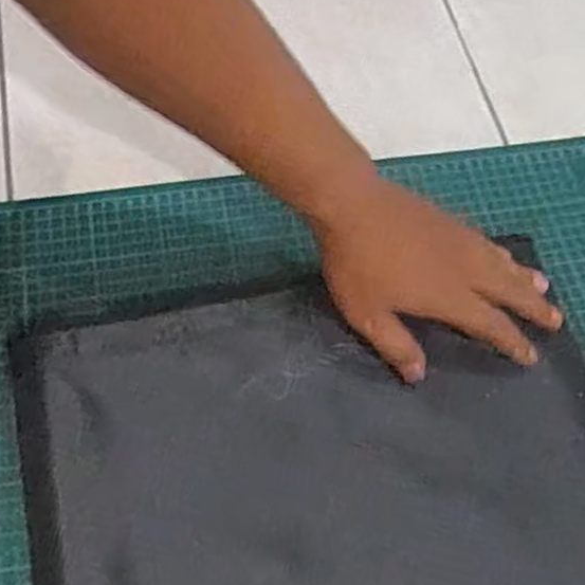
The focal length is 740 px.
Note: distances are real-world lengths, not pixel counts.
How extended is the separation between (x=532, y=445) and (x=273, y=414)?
0.548 ft

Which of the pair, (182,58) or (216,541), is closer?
(182,58)

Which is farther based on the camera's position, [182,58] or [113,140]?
[113,140]

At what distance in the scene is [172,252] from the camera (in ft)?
1.780

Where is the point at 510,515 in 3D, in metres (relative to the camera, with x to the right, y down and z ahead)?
(0.132, 0.136, 0.480)

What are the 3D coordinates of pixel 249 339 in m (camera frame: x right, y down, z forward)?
(-0.030, 0.030, 0.490)

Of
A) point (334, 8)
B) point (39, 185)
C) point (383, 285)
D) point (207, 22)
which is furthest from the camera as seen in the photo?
point (334, 8)

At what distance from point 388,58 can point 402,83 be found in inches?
1.01

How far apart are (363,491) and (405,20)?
0.432m

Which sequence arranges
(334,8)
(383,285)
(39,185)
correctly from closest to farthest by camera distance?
1. (383,285)
2. (39,185)
3. (334,8)

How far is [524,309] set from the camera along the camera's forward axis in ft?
1.568

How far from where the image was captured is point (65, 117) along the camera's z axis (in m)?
0.564

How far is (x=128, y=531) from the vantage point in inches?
17.96

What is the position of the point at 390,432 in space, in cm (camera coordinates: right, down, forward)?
(6.0, 8.7, 48.2)

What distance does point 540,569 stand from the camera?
47.3 cm

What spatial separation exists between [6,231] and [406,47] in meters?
0.382

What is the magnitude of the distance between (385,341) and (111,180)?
251 millimetres

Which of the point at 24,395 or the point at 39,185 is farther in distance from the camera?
the point at 39,185

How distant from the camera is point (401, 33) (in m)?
0.673

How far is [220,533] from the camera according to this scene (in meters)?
0.460

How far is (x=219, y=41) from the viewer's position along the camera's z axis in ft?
1.118

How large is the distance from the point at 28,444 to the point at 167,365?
3.99 inches

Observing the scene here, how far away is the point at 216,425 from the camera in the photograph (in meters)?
0.477
